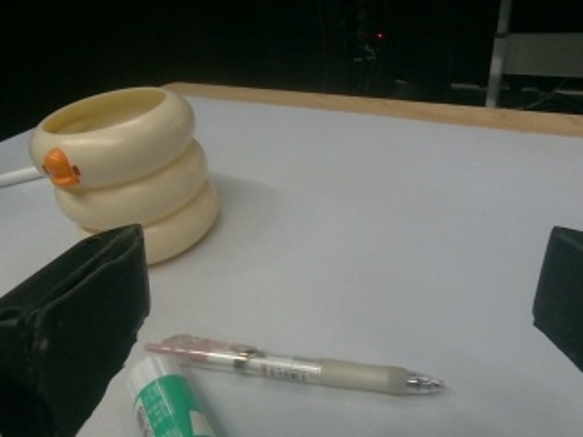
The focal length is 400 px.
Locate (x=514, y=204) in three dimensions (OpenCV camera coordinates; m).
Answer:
(0.156, -0.010, 0.273)

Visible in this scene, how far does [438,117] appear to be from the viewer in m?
0.450

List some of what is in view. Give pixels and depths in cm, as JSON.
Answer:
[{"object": "pen", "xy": [297, 366], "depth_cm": 18.5}]

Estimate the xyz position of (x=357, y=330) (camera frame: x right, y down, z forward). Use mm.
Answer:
(35, 59, 208)

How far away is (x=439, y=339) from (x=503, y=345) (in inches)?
1.15

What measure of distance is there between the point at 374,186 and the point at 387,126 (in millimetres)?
117

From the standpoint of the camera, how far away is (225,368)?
19.7 centimetres

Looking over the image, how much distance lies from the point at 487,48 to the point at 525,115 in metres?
1.468

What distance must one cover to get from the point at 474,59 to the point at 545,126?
152.1cm

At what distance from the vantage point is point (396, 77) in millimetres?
1961

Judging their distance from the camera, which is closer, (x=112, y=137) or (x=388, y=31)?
(x=112, y=137)

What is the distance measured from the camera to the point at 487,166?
318 mm

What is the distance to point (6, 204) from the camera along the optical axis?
386 millimetres

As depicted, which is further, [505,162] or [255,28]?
[255,28]

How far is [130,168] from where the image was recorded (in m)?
0.231

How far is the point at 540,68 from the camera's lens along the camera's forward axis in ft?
4.838

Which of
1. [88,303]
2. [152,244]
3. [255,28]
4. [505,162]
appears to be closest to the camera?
[88,303]

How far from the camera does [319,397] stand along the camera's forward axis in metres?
0.181
